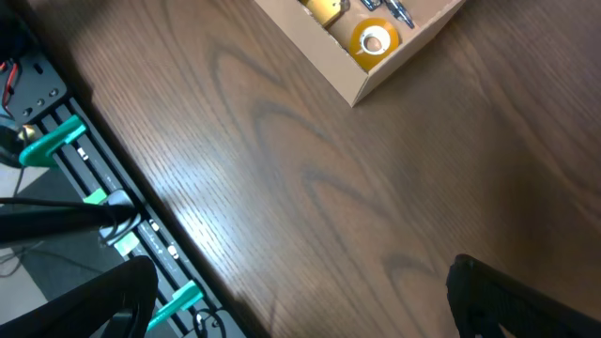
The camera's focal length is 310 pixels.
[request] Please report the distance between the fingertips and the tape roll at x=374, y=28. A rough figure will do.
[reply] Around 34 cm.
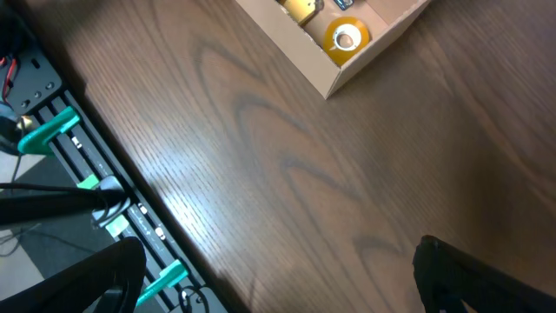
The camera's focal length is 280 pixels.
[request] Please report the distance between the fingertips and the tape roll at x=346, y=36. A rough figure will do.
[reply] Around 33 cm.
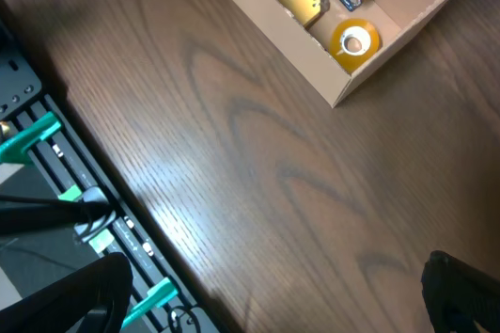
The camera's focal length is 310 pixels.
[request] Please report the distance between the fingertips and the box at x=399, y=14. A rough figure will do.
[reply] Around 38 cm.
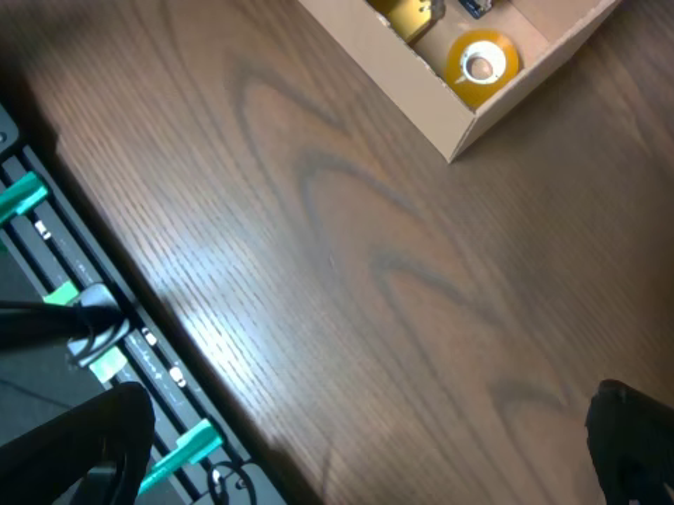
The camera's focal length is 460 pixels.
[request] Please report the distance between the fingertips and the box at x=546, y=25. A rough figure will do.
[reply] Around 38 cm.
